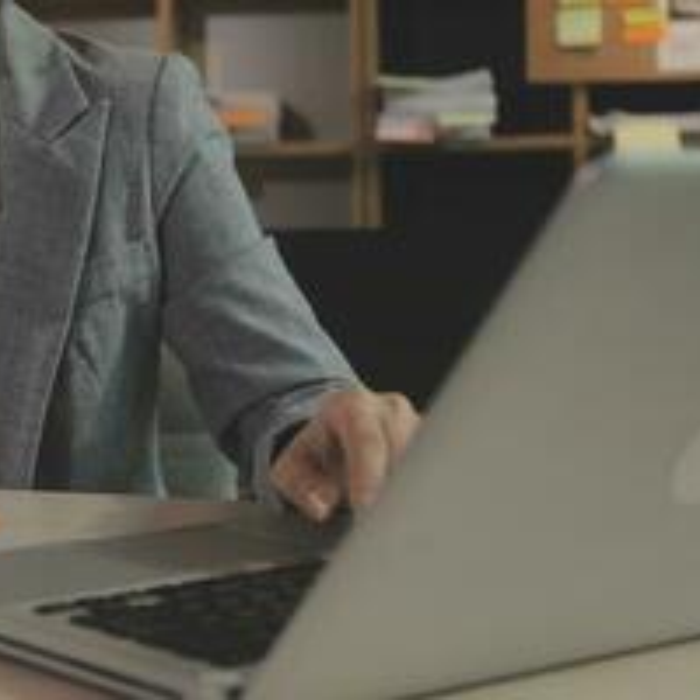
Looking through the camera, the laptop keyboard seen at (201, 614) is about 1.08 meters away.
